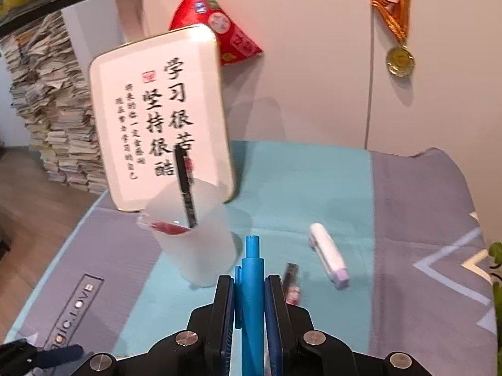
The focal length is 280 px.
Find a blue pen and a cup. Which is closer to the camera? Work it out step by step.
Blue pen: pixel (249, 271), depth ≈ 12.1 cm
Cup: pixel (203, 252), depth ≈ 25.8 cm
Depths: 12.1 < 25.8
Closer: blue pen
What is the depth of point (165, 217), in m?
0.271
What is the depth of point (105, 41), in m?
0.558
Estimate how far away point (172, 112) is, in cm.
34.1
